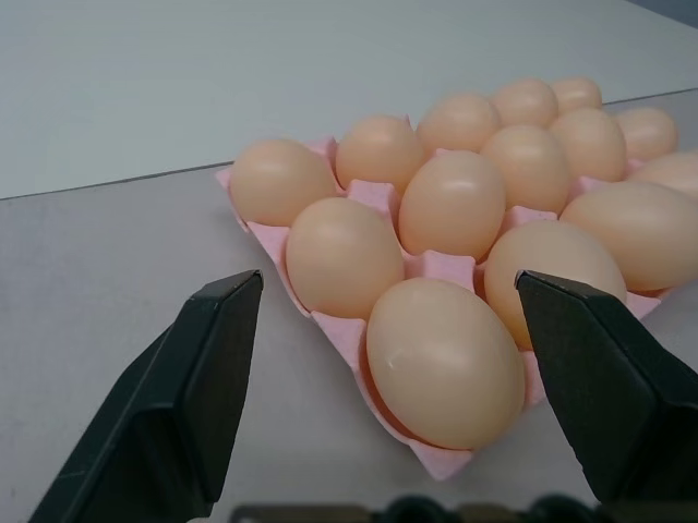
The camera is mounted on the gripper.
Comparing the pink moulded egg carton at x=437, y=267 with point x=232, y=197, the object at greater depth is point x=232, y=197.
Comparing point x=577, y=328 with point x=201, y=244, the object at greater depth is point x=201, y=244.
Comparing point x=458, y=122 with point x=599, y=440, the object at greater depth is point x=458, y=122.
Comparing point x=81, y=247 with point x=365, y=349, the object at greater depth is point x=81, y=247.
The straight-line distance between point x=577, y=328 and point x=458, y=122 is 6 inches.
